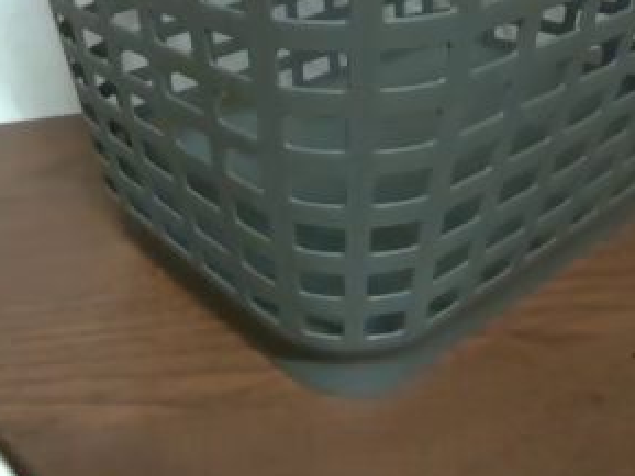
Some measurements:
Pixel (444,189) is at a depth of 26.8 cm.
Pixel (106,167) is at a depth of 37.1 cm.
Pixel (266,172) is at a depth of 25.6 cm.
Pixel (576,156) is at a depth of 33.1 cm.
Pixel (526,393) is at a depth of 33.9 cm.
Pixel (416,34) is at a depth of 21.6 cm.
